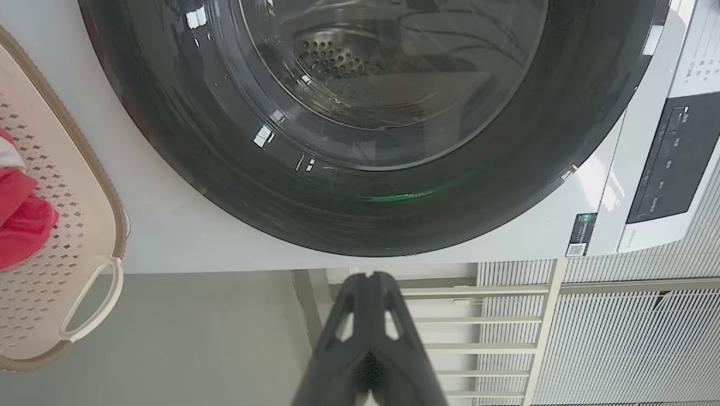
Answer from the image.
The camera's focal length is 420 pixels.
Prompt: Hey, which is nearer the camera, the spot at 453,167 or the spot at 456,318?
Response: The spot at 453,167 is closer to the camera.

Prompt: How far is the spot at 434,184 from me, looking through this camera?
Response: I'd say 0.43 m.

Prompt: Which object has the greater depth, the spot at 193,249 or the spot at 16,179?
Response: The spot at 193,249 is the more distant one.

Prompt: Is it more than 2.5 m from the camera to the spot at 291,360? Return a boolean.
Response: False

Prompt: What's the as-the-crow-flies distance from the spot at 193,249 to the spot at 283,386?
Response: Roughly 1.16 m.

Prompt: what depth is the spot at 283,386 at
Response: It's about 1.52 m away.

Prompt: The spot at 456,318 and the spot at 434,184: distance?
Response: Just about 1.50 m.

